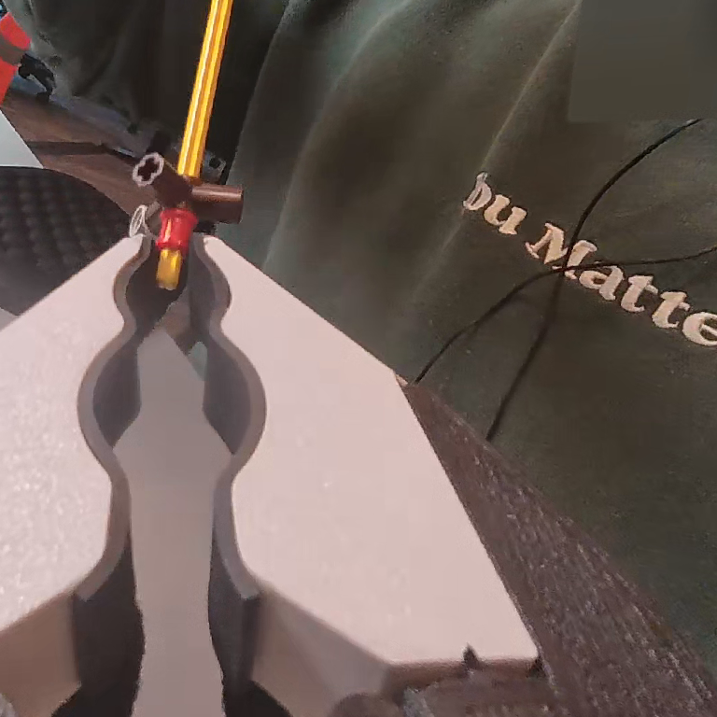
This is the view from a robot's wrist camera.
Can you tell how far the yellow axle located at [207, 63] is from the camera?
5.8 inches from the camera.

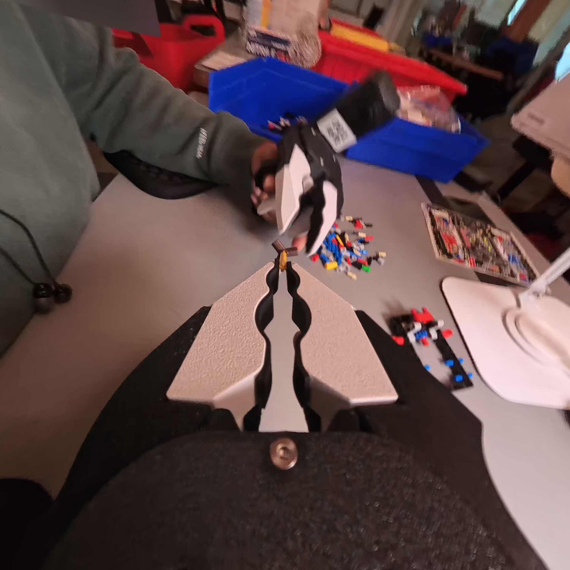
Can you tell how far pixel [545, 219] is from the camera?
60.6 inches from the camera.

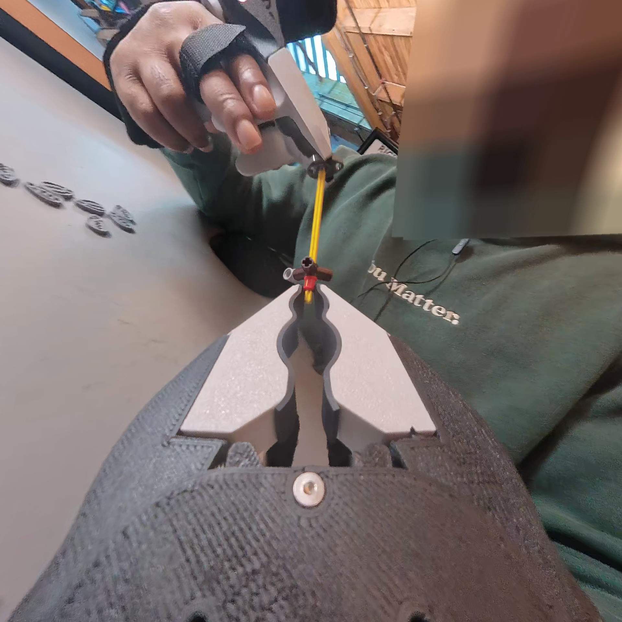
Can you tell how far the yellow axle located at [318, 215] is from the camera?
6.4 inches from the camera.

